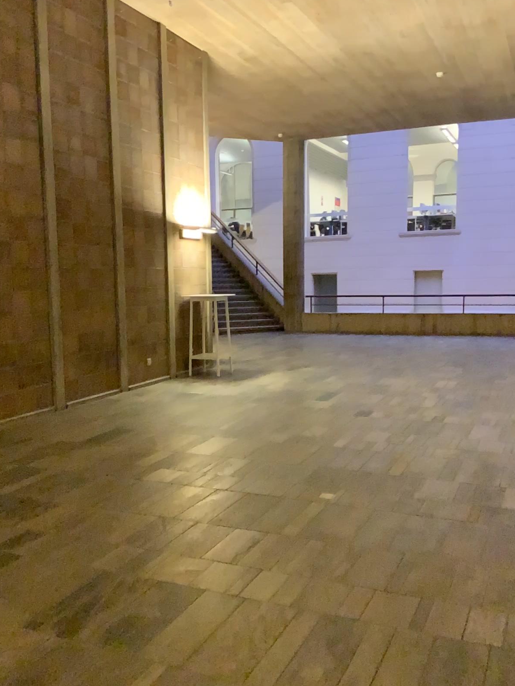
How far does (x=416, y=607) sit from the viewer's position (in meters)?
2.97

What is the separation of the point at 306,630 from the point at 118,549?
1.24 m

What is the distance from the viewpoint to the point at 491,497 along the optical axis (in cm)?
429

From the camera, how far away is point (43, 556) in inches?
139

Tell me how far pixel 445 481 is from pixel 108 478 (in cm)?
232

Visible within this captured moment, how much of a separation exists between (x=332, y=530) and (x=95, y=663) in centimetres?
166

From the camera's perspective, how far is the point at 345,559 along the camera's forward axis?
3.47m

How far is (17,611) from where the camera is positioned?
2959mm

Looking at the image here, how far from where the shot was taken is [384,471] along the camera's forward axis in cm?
485

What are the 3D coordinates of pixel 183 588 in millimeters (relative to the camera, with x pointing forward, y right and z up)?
(3166, -344, -1137)

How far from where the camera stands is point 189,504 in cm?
431

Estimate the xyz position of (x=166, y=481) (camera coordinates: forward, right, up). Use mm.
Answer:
(4772, -631, -966)

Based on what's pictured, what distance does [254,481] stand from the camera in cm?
475

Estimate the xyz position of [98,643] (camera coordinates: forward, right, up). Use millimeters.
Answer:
(2690, -626, -1187)

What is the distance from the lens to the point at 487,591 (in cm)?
312
